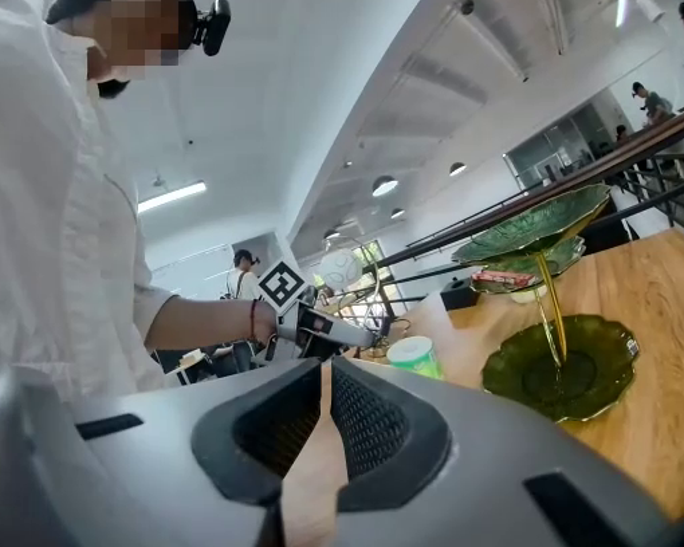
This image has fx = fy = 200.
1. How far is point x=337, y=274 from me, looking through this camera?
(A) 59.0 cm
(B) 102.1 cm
(A)
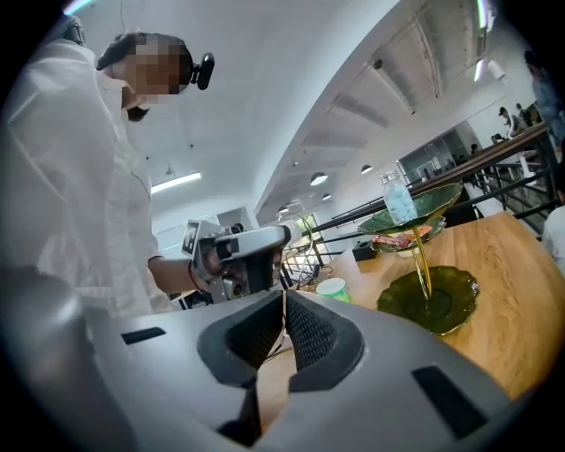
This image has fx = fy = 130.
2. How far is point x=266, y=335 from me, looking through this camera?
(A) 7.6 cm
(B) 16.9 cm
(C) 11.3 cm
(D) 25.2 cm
(A)
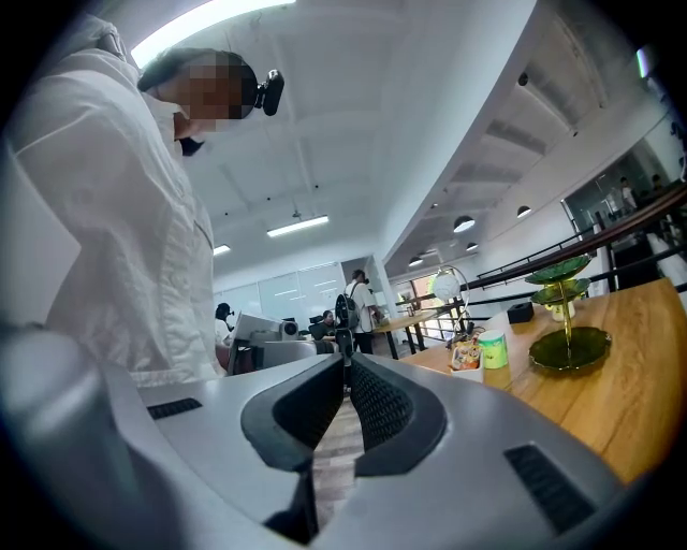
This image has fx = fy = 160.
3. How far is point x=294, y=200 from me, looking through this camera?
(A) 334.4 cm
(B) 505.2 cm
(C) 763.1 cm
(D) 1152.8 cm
(A)
